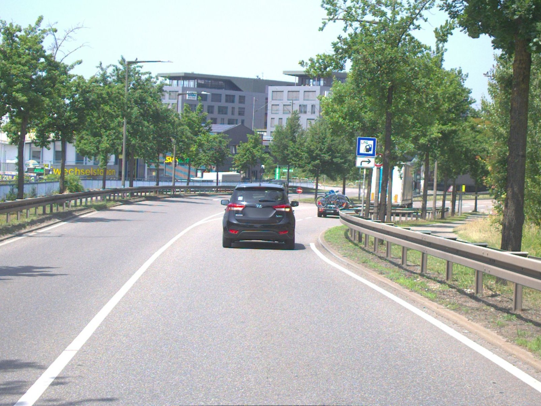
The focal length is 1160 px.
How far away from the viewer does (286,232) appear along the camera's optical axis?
88.9 ft

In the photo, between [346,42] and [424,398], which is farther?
[346,42]

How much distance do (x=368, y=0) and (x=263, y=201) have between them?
5.42 m

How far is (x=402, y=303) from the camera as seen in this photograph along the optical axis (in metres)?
15.2

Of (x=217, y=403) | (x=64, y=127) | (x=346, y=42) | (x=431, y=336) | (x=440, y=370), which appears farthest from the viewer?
(x=64, y=127)

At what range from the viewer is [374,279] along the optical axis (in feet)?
62.7

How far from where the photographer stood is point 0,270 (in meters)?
18.8

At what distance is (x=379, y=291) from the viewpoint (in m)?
16.9

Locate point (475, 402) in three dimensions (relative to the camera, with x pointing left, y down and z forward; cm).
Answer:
(-145, 140, 824)

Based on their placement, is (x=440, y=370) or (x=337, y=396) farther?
(x=440, y=370)

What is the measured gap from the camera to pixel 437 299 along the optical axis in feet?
50.1

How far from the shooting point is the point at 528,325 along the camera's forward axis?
40.9ft

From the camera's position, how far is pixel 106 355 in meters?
10.2

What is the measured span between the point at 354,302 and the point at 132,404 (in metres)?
7.49

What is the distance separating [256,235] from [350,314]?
1325cm

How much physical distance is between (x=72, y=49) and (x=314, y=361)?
1296 inches

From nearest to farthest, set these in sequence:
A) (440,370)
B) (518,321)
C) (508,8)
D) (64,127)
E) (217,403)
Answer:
(217,403)
(440,370)
(518,321)
(508,8)
(64,127)

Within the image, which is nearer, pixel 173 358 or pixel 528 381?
pixel 528 381

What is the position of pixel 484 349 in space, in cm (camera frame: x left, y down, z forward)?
(-203, 138, 1101)

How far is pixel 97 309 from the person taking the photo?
13.8 m

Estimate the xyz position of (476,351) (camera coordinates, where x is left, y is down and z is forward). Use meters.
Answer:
(-1.94, 1.39, 10.94)

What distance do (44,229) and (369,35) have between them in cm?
1093

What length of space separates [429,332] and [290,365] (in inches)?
115
